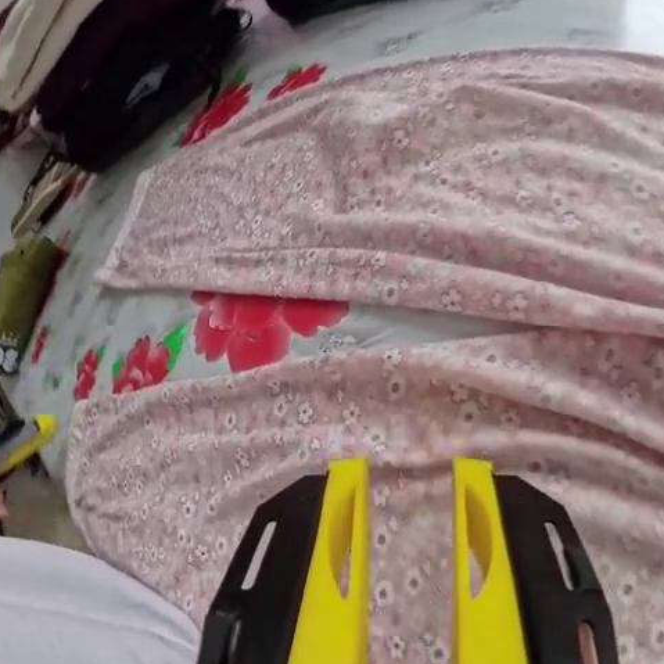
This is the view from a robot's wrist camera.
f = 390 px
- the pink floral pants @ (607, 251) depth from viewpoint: 21.5 cm
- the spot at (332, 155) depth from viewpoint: 40.0 cm
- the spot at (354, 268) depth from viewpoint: 31.6 cm
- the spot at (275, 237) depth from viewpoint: 38.9 cm
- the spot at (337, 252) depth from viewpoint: 33.1 cm
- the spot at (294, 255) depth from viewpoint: 36.3 cm
